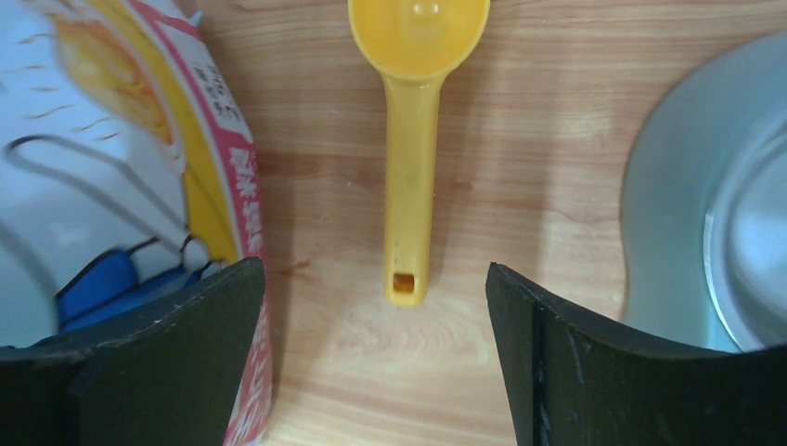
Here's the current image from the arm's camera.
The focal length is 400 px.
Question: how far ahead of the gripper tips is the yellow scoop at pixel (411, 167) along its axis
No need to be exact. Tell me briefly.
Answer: 51mm in the pointing direction.

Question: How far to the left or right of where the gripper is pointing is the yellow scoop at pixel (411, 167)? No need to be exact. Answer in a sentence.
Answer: That's 16mm to the right.

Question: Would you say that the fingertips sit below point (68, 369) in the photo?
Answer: No.

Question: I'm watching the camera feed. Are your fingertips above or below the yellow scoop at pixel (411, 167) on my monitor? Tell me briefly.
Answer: The fingertips appear below the yellow scoop at pixel (411, 167) in the camera image.

